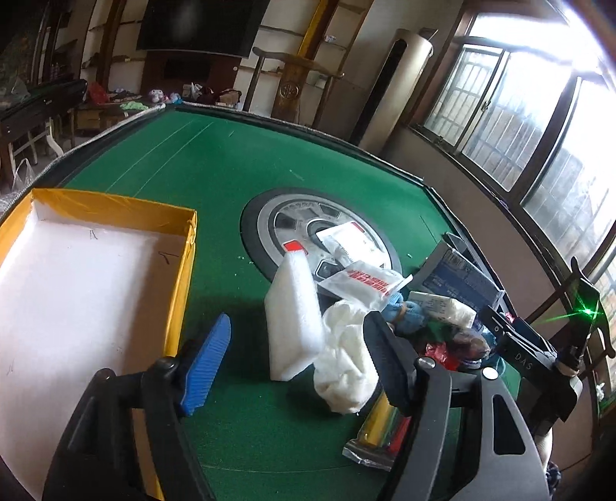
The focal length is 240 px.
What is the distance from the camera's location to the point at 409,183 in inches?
25.39

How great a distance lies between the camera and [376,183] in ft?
1.698

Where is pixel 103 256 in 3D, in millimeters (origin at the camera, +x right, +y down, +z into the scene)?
(-175, 2, 163)

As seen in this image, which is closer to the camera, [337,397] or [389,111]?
[337,397]

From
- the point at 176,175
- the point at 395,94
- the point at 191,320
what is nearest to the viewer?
the point at 191,320

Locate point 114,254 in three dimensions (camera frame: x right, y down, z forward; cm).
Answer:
(-16.5, 0.1, 17.0)

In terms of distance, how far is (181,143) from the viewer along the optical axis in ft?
1.174

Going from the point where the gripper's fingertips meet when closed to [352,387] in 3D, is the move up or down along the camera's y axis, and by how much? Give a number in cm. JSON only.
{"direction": "down", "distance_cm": 5.7}

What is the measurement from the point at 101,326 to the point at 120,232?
99 mm

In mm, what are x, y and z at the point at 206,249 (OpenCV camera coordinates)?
(-88, -5, 223)

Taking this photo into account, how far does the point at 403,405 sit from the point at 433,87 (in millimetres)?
2356

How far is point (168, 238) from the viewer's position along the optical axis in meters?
0.206

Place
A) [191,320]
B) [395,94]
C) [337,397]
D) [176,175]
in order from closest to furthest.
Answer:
1. [337,397]
2. [191,320]
3. [176,175]
4. [395,94]

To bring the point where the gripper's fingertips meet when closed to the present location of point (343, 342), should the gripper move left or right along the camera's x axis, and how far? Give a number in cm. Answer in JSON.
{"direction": "right", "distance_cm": 3.5}

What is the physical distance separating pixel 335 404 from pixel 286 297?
0.089 metres

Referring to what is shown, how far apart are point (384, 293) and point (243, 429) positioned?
6.51 inches

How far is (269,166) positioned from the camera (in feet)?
1.286

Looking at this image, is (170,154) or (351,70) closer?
(170,154)

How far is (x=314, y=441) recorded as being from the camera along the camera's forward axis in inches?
5.18

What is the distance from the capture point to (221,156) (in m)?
0.365

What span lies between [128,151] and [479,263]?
0.738 metres

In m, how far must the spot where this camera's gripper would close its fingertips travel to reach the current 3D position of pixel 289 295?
0.025

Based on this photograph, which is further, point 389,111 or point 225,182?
point 389,111

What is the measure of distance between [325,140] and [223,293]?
543mm

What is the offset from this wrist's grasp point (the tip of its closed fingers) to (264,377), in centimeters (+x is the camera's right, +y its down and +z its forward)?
(-2.3, 5.6, 2.7)

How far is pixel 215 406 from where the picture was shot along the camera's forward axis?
0.131m

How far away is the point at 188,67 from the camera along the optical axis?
1.565 meters
